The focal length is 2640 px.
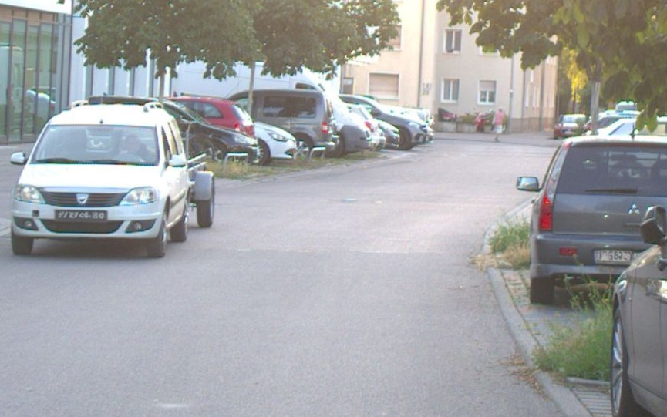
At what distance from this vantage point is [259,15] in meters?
53.6

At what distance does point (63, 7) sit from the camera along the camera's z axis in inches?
2559

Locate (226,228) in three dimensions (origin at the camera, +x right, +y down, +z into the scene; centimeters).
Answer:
(-143, 27, 3510)

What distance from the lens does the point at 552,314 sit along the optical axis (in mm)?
21827

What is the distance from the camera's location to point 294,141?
6201 cm

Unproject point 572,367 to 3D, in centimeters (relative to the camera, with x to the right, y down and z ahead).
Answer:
(146, 96, 1628)

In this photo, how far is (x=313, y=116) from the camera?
66.9 meters

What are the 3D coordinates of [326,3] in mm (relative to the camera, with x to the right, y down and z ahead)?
(-167, -4927, 63783)

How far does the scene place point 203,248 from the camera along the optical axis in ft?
101

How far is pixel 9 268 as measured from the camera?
1066 inches

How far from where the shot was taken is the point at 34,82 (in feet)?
240

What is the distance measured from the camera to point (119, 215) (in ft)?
93.8
